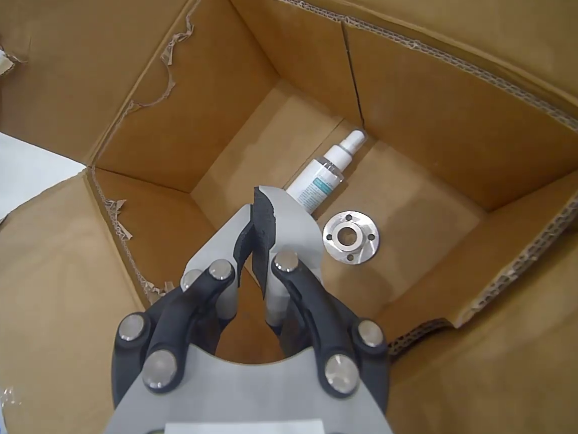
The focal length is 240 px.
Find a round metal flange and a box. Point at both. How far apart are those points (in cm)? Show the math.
Round metal flange: pixel (351, 236), depth: about 25.4 cm
Box: pixel (193, 87), depth: about 26.7 cm
Difference across the image: about 23.9 cm
Depth difference = 26.7 - 25.4 = 1.3 cm
Straight-line distance = sqrt(difference across the image^2 + depth difference^2) = sqrt(23.9^2 + 1.3^2) = 23.9 cm
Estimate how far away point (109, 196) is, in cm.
23.7
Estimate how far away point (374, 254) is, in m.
0.242
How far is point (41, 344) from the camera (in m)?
0.165
